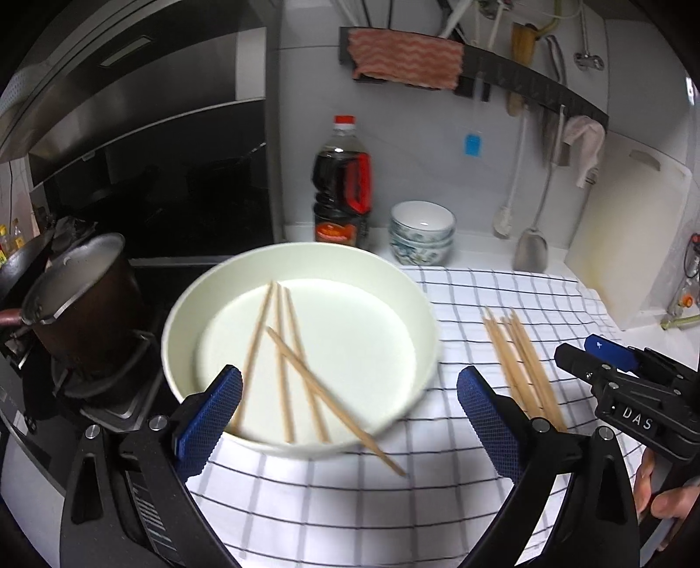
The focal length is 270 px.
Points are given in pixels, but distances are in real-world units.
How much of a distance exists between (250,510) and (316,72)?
1.995 feet

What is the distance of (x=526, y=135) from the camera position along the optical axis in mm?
389

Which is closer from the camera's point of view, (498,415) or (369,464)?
(498,415)

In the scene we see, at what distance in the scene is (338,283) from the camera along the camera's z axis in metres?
0.396

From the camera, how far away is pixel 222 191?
0.406 meters

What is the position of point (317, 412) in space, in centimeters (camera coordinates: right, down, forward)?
(-3.2, 11.6, 23.8)

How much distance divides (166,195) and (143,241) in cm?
14.4

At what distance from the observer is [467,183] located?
1.558ft

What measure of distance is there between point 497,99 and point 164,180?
2.135ft

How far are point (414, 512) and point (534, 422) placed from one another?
0.190 m

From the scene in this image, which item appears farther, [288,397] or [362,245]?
[362,245]

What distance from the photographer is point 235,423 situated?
219 mm

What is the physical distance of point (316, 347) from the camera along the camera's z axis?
12.09 inches

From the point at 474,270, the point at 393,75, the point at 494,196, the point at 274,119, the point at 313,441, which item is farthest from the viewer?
the point at 494,196

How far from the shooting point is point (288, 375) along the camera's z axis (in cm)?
27.2

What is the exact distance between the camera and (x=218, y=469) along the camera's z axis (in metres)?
0.188

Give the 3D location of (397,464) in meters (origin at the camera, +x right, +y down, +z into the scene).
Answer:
(0.045, 0.164, 0.215)
